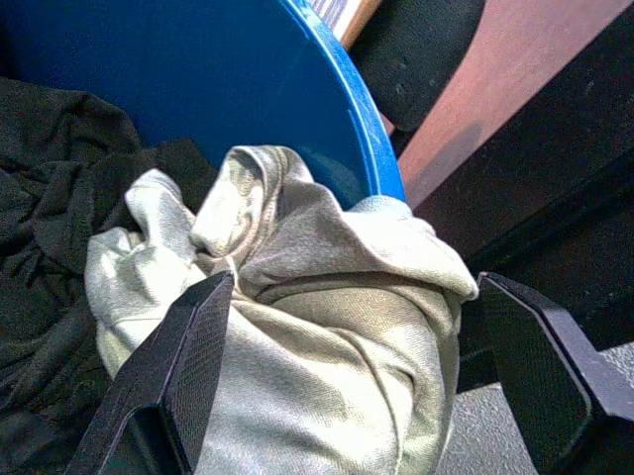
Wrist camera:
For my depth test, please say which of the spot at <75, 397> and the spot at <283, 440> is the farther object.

the spot at <75, 397>

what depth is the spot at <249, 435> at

about 9.7 cm

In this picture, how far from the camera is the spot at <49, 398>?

about 16.9 cm

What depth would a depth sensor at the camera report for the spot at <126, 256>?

about 15.4 cm

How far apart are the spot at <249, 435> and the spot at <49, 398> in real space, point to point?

about 12.2 cm

